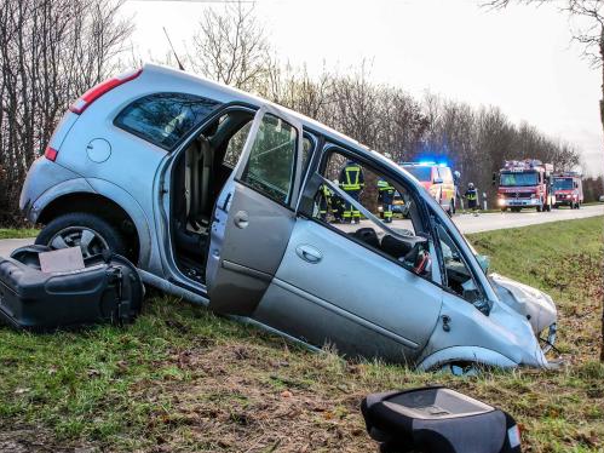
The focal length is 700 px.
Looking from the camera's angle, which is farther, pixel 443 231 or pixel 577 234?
pixel 577 234

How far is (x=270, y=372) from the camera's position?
4.56 metres

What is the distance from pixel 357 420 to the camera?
3.63 metres

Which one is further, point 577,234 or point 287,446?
point 577,234

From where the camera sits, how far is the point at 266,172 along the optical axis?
546cm

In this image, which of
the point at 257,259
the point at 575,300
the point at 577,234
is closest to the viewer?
the point at 257,259

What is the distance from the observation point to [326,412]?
3.76m

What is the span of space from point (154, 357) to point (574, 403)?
8.73 feet

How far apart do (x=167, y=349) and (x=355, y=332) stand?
146cm

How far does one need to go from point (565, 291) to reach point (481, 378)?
33.2 feet

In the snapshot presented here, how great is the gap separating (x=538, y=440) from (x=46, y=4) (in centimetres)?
2755

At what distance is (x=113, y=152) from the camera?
607cm

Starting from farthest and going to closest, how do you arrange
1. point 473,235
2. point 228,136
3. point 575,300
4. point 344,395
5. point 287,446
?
point 473,235, point 575,300, point 228,136, point 344,395, point 287,446

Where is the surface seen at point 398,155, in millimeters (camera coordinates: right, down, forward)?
(7209, -5265, 51946)

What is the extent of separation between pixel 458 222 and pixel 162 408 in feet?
73.6

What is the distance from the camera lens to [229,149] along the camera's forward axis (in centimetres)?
741

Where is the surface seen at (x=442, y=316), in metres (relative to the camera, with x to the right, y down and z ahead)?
(1.10, 0.71, 5.44)

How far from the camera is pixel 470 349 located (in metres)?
5.43

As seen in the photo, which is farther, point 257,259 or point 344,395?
point 257,259

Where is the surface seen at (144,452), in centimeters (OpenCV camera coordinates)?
(-72, 103, 320)

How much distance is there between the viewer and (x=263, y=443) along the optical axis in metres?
3.32

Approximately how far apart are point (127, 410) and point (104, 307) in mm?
1759

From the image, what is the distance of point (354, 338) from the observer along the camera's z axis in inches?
217
